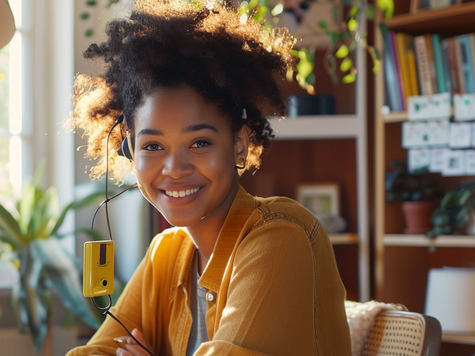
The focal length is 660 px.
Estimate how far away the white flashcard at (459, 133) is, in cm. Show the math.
Opposite edges: (460, 122), (460, 148)
Actual span ≈ 10.1 cm
Span in pixels = 148 − 122 = 26 px
Depth = focal length × actual span ÷ span in pixels = 660 × 10.1 ÷ 26 = 256.4 cm
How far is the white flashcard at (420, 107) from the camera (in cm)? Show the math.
Opposite edges: (419, 95), (419, 120)
Actual span ≈ 9.4 cm
Span in pixels = 120 − 95 = 25 px
Depth = focal length × actual span ÷ span in pixels = 660 × 9.4 ÷ 25 = 248.2 cm
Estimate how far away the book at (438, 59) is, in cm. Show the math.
Opposite edges: (437, 33), (444, 92)
Actual span ≈ 22.9 cm
Span in pixels = √((444 − 437)² + (92 − 33)²) = 59 px
Depth = focal length × actual span ÷ span in pixels = 660 × 22.9 ÷ 59 = 256.2 cm
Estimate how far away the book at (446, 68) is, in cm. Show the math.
Opposite edges: (444, 38), (449, 91)
Actual span ≈ 20.4 cm
Span in pixels = √((449 − 444)² + (91 − 38)²) = 53 px
Depth = focal length × actual span ÷ span in pixels = 660 × 20.4 ÷ 53 = 254.0 cm
